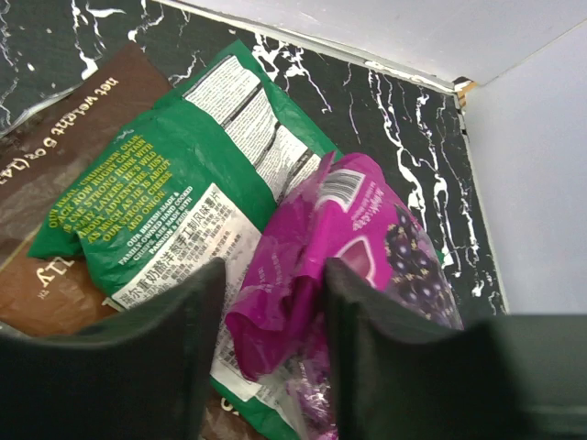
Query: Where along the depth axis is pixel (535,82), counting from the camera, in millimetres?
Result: Around 407 mm
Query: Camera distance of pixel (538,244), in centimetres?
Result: Around 38.4 cm
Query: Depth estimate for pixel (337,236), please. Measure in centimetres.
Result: Around 15.8 cm
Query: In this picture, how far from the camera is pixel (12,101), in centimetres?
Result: Around 20.3 cm
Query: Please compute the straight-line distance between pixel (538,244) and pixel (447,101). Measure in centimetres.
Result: Around 18.9 cm
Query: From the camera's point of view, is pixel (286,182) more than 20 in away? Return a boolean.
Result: False
